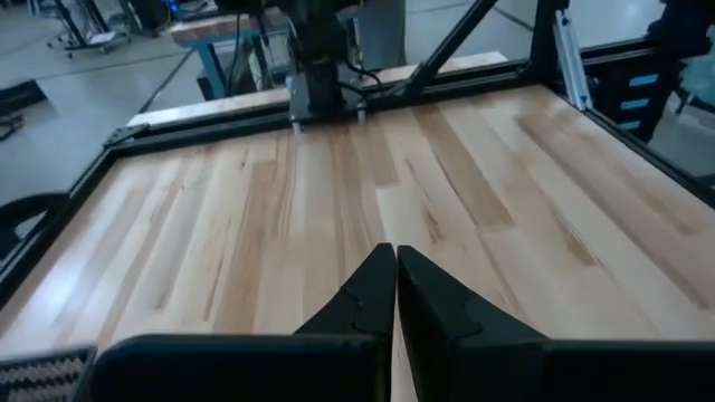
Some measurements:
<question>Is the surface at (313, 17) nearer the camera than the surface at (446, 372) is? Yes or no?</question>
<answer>no</answer>
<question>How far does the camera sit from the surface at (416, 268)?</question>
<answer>approximately 8.7 cm</answer>
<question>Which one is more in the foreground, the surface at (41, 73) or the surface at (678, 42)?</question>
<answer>the surface at (678, 42)</answer>
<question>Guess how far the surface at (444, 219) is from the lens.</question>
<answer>approximately 38.8 cm</answer>
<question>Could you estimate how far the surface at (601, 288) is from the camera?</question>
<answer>approximately 29.9 cm</answer>
